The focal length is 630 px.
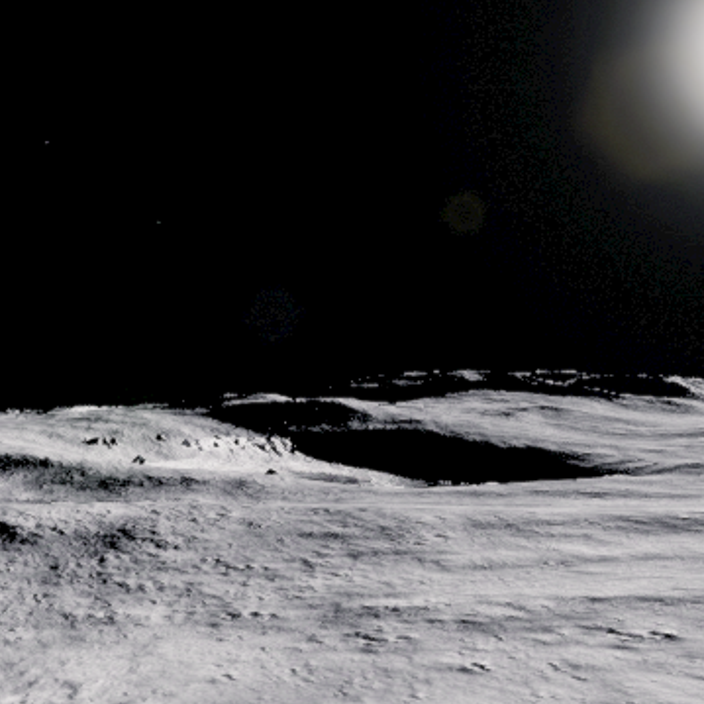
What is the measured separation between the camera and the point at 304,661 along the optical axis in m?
19.7

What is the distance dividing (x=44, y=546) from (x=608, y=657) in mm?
40386

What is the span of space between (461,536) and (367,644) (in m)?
27.5

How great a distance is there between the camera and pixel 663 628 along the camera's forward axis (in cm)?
1964

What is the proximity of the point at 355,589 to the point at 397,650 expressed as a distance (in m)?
12.7

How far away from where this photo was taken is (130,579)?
37.4 meters

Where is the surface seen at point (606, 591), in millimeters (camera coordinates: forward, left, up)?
(26676, -10440, -9468)

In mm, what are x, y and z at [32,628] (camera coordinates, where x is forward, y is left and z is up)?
(28838, 13101, -11145)

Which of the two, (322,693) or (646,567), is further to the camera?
(646,567)

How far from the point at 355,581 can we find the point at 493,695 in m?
19.8

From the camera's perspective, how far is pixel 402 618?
24.7 metres

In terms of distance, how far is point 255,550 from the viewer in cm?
4428

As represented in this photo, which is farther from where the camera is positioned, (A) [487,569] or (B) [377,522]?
(B) [377,522]

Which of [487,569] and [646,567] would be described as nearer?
[646,567]

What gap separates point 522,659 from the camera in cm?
1766

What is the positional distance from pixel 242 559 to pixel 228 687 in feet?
79.1

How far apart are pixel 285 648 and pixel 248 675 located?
304 centimetres

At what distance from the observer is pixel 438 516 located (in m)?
55.7

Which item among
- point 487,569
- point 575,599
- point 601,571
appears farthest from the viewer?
point 487,569

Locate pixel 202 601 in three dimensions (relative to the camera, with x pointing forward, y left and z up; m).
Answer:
(32.15, 6.85, -11.42)

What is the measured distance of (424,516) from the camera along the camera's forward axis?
55.7 m

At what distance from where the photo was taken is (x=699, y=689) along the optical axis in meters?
14.2

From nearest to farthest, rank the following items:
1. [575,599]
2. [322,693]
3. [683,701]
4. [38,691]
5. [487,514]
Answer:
1. [683,701]
2. [322,693]
3. [38,691]
4. [575,599]
5. [487,514]
